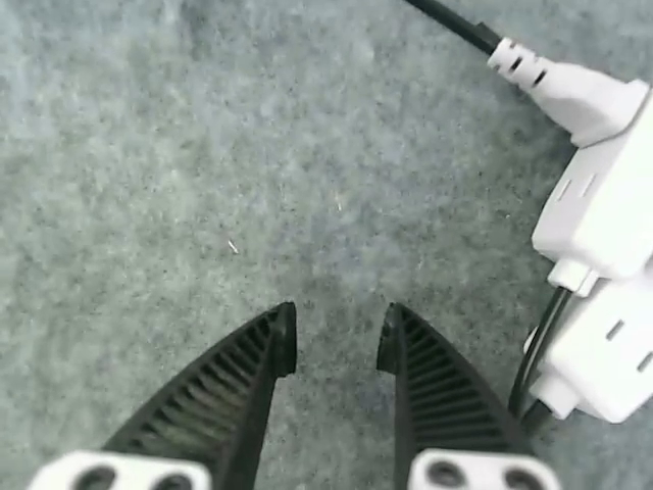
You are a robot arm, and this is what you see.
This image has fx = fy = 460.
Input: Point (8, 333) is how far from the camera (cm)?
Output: 12.9
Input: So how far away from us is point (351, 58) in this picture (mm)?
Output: 144
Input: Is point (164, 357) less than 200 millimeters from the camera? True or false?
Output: true
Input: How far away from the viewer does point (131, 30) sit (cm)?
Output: 13.9
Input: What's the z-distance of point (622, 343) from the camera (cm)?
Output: 12.3
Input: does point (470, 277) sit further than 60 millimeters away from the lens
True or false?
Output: true
